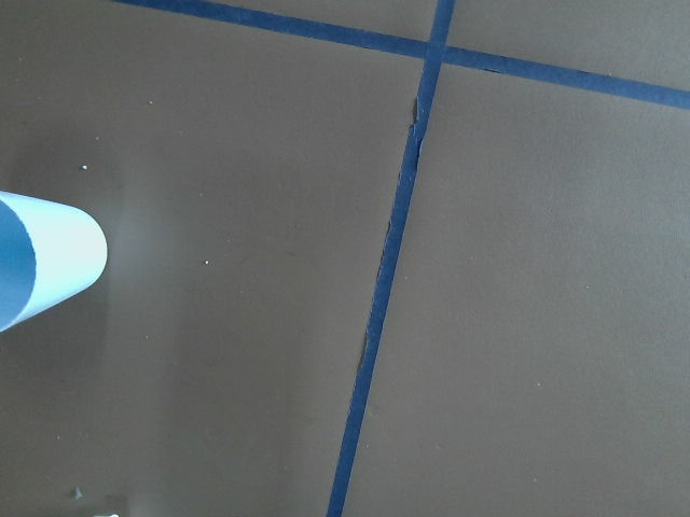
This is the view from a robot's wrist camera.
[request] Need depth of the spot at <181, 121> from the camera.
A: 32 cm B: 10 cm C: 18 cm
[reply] A: 32 cm
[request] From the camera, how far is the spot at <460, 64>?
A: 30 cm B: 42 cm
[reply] A: 30 cm
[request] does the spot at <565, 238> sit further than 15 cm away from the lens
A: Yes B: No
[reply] A: Yes
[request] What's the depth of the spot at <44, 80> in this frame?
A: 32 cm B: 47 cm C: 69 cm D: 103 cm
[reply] A: 32 cm
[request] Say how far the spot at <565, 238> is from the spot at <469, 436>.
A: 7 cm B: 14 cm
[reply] B: 14 cm
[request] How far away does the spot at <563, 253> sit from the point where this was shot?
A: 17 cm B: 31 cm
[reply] B: 31 cm
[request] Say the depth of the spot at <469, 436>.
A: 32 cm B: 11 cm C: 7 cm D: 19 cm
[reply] A: 32 cm
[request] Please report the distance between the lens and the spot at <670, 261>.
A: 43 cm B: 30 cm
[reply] B: 30 cm
